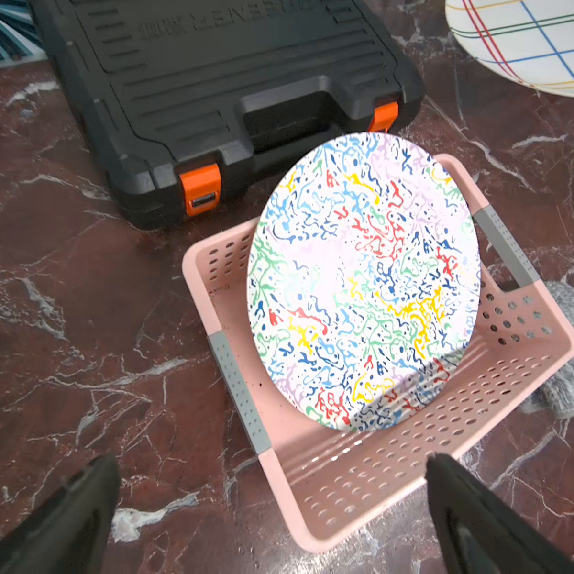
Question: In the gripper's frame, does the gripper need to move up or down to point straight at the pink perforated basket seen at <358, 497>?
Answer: down

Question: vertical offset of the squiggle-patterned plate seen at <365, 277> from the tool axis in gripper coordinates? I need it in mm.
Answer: down: 41

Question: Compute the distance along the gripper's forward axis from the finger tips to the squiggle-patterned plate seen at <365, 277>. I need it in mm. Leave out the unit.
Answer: 208

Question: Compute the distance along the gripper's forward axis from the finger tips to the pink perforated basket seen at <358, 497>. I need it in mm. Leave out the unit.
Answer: 78

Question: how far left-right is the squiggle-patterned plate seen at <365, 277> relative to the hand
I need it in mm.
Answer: right: 88

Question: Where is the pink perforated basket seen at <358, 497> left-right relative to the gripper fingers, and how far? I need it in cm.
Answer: right: 6.2

